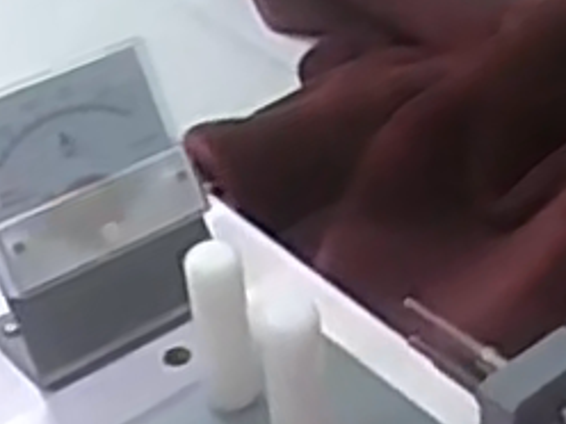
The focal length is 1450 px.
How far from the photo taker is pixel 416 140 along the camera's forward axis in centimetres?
56.9

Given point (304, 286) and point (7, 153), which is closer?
point (7, 153)

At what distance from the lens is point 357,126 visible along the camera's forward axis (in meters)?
0.57

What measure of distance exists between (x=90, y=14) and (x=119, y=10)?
0.046 feet

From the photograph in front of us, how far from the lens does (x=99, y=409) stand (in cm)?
42.0

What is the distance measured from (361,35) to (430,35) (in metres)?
0.04

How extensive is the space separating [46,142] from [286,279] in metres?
0.09

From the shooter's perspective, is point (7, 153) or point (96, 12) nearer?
point (7, 153)

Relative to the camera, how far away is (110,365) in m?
0.43

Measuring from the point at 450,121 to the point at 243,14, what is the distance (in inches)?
7.15

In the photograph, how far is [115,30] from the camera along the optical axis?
680 mm

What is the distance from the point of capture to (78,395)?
425 millimetres

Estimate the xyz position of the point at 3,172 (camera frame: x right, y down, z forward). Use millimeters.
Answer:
(-78, -11, 412)

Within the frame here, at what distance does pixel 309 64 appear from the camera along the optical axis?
0.67 meters

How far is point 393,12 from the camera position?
63.2cm

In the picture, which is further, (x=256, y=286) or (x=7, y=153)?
(x=256, y=286)

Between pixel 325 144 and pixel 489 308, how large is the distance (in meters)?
0.09

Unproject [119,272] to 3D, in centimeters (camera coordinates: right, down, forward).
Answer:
(-4.8, 1.8, 42.9)

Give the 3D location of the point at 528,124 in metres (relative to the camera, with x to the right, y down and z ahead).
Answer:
(0.097, -0.035, 0.571)

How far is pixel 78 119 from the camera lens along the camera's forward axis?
42.0 cm

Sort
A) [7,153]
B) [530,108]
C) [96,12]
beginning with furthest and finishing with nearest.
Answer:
[96,12] > [530,108] > [7,153]

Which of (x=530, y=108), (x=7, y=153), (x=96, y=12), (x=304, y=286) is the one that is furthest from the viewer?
(x=96, y=12)

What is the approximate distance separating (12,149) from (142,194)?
0.04 meters
